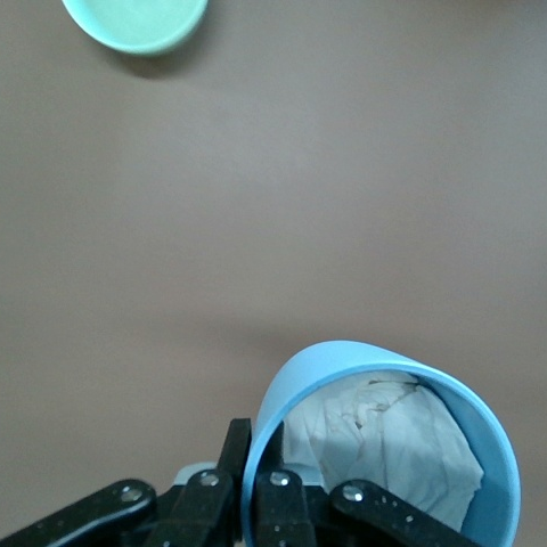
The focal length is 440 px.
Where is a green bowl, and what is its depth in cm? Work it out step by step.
Location: (138, 27)
Endpoints: (81, 27), (195, 27)
Size in pixels = 195 − 81 = 114 px
Actual size ≈ 10.4 cm
Distance = focal length × actual size ÷ size in pixels = 440 × 10.4 ÷ 114 = 40.1 cm
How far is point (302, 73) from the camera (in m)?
0.45
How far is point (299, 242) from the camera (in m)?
0.47
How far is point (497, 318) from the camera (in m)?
0.49
